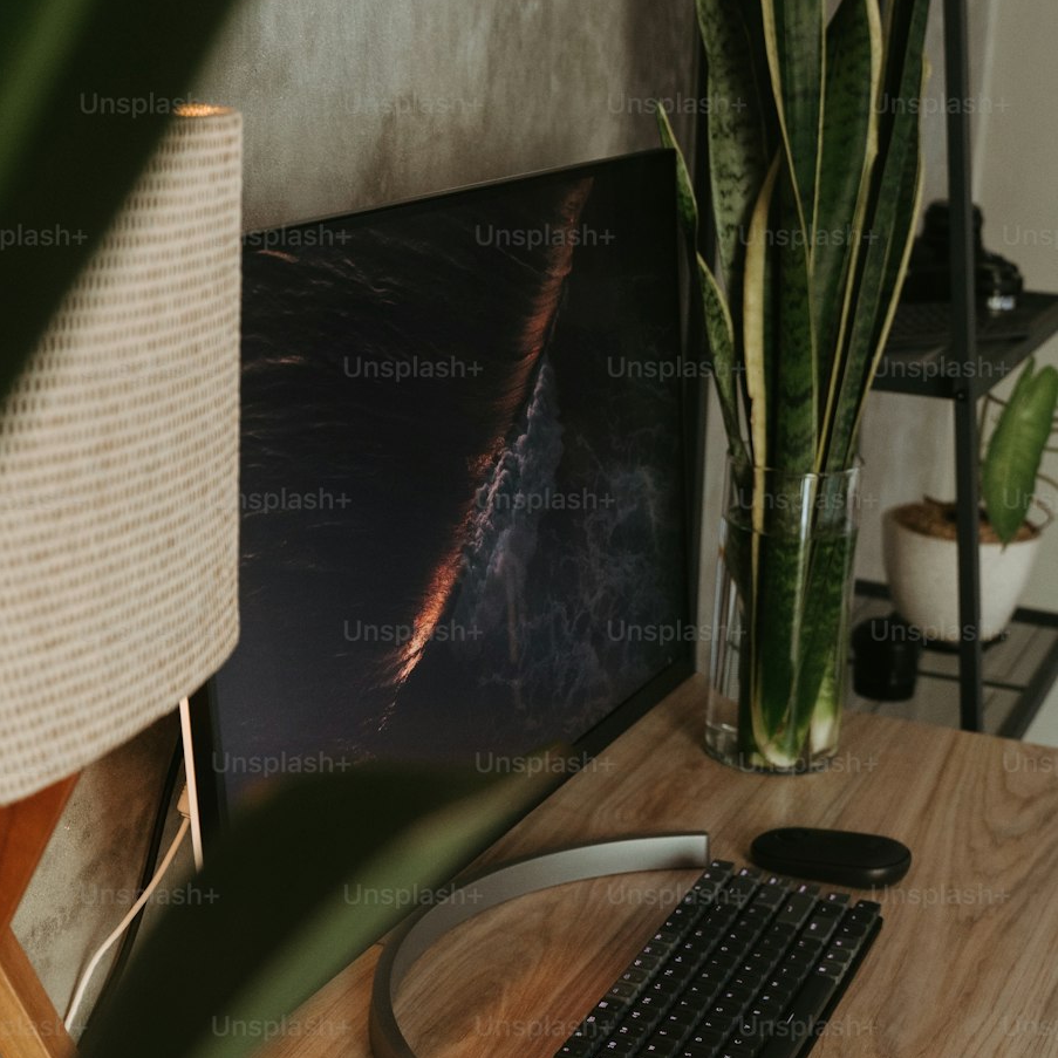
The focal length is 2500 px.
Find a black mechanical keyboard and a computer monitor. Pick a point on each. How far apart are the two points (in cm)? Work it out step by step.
Black mechanical keyboard: pixel (712, 1012), depth ≈ 142.7 cm
Computer monitor: pixel (462, 484), depth ≈ 144.8 cm
Difference across the image ≈ 33.5 cm
Depth difference = 144.8 - 142.7 = 2.1 cm
Distance = sqrt(difference across the image^2 + depth difference^2) = sqrt(33.5^2 + 2.1^2) = 33.6 cm
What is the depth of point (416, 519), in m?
1.410
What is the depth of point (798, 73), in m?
1.674
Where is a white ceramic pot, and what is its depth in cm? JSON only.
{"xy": [941, 579], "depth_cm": 238.0}
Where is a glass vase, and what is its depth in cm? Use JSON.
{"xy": [783, 619], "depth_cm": 177.7}
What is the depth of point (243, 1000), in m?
0.655
